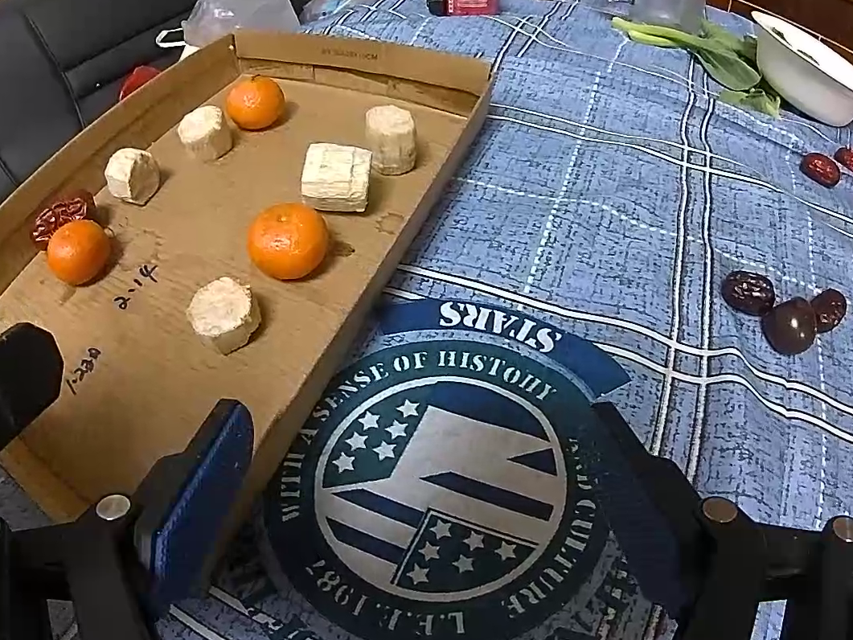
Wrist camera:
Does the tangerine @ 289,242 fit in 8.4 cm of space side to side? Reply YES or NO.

YES

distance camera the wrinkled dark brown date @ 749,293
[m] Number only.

0.188

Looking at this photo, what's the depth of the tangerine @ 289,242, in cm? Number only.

19.8

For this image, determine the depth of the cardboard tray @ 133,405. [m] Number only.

0.169

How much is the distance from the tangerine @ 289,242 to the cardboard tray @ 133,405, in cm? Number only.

9.4

